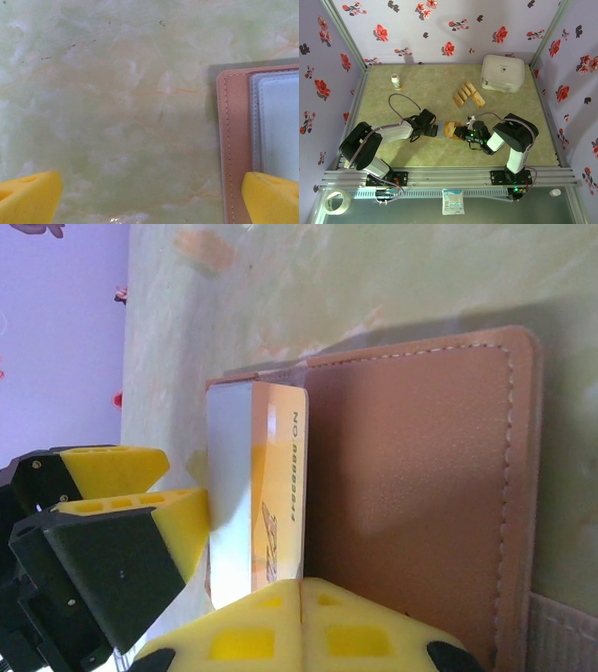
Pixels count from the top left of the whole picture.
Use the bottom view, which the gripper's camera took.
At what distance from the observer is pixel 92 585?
0.470 ft

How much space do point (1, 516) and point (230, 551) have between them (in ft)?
0.391

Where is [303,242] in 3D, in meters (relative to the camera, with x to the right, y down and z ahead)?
(0.002, -0.068, 0.134)

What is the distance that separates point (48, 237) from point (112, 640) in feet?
2.262

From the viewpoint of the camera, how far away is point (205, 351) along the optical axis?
0.228m

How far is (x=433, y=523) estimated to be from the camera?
7.8cm

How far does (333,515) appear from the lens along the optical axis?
0.349 ft

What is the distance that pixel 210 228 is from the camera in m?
0.230

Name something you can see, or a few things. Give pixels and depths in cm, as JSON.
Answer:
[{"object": "open card holder", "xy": [415, 482], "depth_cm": 8.2}]

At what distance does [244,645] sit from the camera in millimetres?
73

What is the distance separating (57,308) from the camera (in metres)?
0.621

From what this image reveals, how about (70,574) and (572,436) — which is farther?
(70,574)

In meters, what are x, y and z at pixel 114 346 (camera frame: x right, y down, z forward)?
(-0.303, -0.166, 0.661)

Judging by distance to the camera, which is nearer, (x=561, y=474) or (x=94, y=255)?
(x=561, y=474)

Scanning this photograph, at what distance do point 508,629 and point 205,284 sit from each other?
22.5 centimetres

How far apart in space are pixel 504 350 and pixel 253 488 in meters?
0.083

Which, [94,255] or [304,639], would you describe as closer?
[304,639]

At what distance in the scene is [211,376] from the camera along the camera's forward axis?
0.715ft
